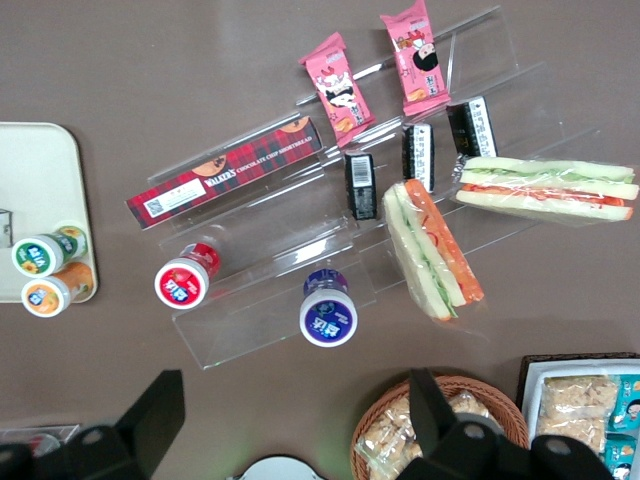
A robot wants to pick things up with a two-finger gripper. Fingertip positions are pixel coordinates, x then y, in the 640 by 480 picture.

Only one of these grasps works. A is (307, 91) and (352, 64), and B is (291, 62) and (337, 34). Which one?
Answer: A

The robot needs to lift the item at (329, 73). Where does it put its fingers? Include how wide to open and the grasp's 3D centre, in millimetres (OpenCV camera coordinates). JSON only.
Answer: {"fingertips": [[308, 92], [355, 70]], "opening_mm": 66, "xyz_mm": [9, -203, 490]}

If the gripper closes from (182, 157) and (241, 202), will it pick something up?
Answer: Yes

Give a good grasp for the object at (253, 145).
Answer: [[217, 148], [240, 195]]

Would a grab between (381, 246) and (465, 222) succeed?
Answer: Yes

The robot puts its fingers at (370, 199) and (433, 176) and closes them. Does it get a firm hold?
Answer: No

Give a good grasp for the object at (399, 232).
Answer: [[392, 252], [459, 228]]

